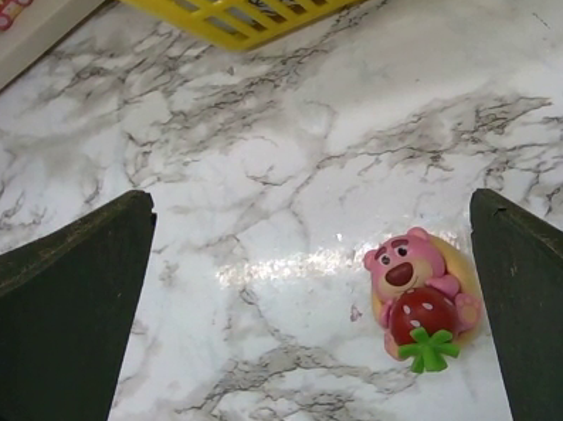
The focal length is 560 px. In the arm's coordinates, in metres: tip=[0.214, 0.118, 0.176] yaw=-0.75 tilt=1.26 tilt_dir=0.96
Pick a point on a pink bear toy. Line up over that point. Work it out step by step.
Pink bear toy: pixel (407, 264)
Going straight down, the gripper lands at: (433, 263)
Offset right in the image ≈ -0.009 m
Offset up in the image ≈ 0.000 m
Image right, in the arm's axes = (cos(yaw), sin(yaw)) = (cos(-0.75), sin(-0.75)) = (0.732, -0.682)
Image up, in the arm's axes = (-sin(yaw), cos(yaw)) = (0.682, 0.732)
Move = offset right · image right + offset up · image up = -0.009 · (0.732, -0.682) + 0.000 · (0.682, 0.732) = (-0.007, 0.006) m
New position = tip + move = (0.214, 0.118) + (-0.007, 0.006) = (0.207, 0.124) m
Distance to move = √((-0.007)² + 0.006²) = 0.009 m
Already lined up (within 0.02 m)? 0.009 < 0.02, so yes
